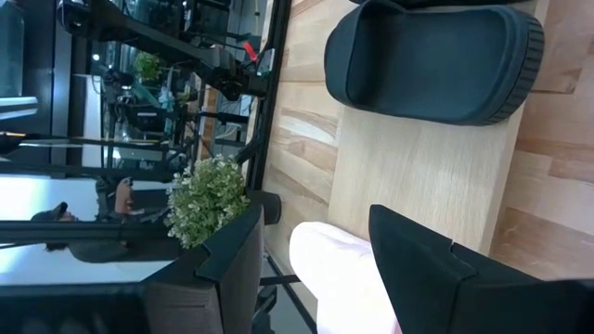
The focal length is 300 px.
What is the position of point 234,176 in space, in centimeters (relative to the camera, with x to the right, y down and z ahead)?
(-11.0, 2.0, 54.8)

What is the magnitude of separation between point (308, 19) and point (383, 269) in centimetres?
58.2

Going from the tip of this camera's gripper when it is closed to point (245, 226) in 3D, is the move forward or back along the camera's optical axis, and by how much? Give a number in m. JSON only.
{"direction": "back", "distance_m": 0.026}

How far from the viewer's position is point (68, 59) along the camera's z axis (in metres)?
3.892

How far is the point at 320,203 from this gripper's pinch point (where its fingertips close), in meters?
0.386

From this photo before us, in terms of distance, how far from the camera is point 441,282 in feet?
0.215

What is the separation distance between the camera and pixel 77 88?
3974 mm

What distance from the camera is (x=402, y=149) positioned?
0.284 meters

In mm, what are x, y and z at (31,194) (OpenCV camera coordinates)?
(-2578, 280, 2916)

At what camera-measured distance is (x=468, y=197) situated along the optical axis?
0.223 m

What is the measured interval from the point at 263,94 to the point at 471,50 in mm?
557

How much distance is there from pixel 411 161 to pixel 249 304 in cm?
23.0

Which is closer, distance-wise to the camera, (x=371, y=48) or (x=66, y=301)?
(x=66, y=301)

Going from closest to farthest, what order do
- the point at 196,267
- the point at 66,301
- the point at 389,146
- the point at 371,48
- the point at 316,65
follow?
the point at 66,301, the point at 196,267, the point at 371,48, the point at 389,146, the point at 316,65

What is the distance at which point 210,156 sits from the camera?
172.7 cm

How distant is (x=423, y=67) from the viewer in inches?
9.12

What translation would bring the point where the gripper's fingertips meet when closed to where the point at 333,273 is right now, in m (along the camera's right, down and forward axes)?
(0.022, 0.073, 0.147)

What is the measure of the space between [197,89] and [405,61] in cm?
185.6

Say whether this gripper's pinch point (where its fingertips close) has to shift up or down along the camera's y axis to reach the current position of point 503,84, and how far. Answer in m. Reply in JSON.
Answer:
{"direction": "up", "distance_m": 0.064}

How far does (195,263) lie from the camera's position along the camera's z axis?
63 mm

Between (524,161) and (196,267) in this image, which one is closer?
(196,267)

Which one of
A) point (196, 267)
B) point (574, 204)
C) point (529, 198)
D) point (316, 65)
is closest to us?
point (196, 267)

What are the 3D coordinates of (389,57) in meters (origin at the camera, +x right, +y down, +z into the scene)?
(0.083, -0.095, 0.264)

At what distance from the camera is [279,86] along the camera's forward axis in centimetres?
69.0

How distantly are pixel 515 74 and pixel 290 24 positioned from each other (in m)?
0.578

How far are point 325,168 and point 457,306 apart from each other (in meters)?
0.426
